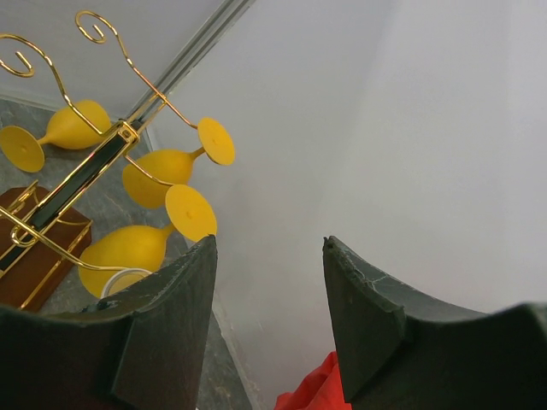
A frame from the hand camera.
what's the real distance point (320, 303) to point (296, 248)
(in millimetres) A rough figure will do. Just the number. 104
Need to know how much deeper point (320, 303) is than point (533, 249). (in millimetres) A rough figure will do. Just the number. 151
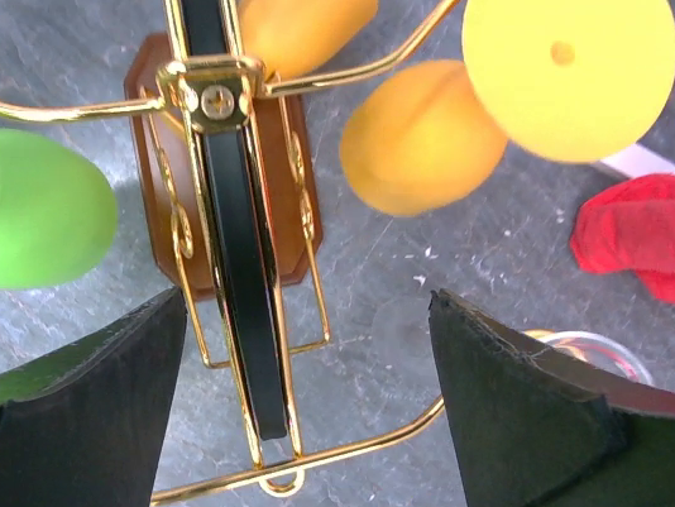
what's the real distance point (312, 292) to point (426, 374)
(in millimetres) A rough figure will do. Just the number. 127
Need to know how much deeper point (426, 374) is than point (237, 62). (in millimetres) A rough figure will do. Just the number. 324
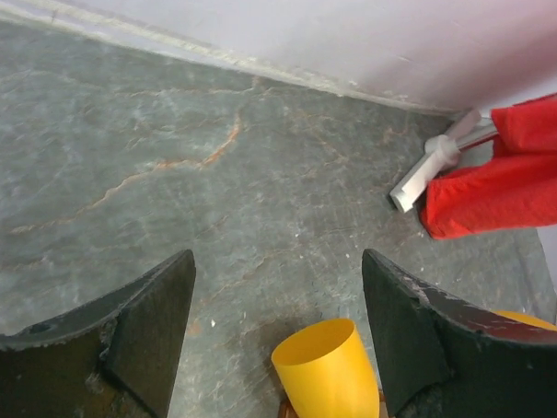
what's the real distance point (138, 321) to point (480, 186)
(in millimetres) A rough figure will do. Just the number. 503
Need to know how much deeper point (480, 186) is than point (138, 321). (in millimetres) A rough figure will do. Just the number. 393
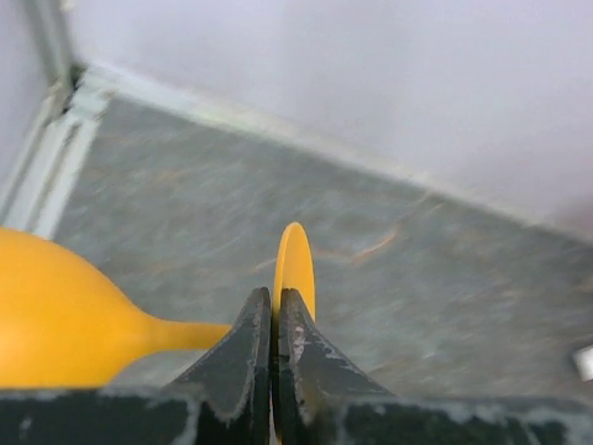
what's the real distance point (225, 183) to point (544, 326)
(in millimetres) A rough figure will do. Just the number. 394
